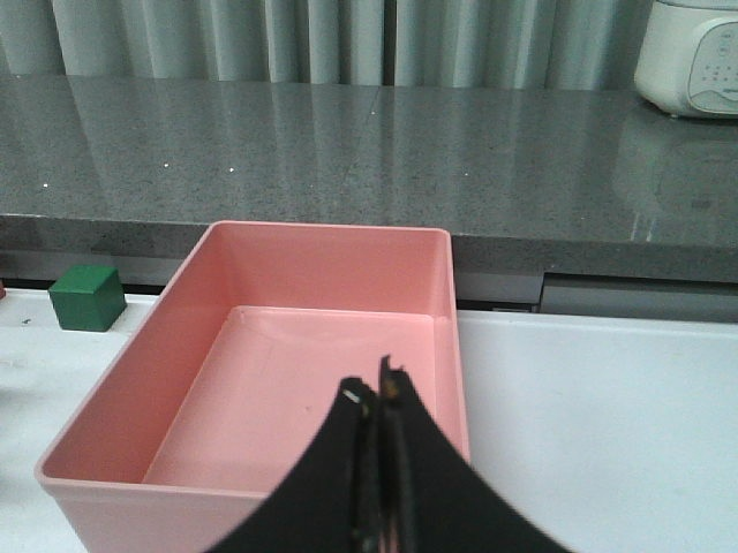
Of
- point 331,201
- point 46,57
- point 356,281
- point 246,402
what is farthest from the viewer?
point 46,57

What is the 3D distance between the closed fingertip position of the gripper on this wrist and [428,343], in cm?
45.5

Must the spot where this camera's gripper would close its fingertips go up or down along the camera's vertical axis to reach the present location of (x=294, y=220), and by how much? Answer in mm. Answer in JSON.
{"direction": "up", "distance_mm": 77}

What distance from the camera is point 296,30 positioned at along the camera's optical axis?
113.3 cm

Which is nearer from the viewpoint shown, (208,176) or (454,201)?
(454,201)

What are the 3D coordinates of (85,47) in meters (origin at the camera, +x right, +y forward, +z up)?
(-0.564, 1.157, 0.435)

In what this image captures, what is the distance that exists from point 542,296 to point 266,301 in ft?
0.979

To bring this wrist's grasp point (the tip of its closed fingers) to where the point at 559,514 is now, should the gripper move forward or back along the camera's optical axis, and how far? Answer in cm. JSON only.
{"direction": "forward", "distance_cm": 29.0}

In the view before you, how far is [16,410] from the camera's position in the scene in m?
0.493

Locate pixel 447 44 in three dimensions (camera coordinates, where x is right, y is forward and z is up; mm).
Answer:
(159, 1100, 422)

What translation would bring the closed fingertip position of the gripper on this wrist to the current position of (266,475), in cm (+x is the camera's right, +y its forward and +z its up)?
(-7.7, 31.1, -12.7)

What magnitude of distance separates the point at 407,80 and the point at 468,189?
0.529 metres

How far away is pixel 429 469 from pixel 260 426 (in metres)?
0.417

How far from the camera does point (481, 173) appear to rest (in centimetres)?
72.8

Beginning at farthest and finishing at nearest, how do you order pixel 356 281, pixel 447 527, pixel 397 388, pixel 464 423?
pixel 356 281 > pixel 464 423 > pixel 397 388 > pixel 447 527

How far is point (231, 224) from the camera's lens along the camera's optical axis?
56.7 centimetres

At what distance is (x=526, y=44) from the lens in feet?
3.523

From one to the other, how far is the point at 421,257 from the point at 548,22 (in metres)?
0.731

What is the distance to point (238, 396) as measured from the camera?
499mm

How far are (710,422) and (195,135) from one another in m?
0.731

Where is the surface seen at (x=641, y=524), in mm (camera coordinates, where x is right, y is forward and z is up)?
(193, 399, -183)

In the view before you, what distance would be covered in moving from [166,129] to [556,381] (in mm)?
666

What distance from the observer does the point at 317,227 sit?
0.561m

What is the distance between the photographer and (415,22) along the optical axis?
3.543ft

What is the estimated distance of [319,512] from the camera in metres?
0.069

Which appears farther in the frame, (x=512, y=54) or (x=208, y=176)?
(x=512, y=54)
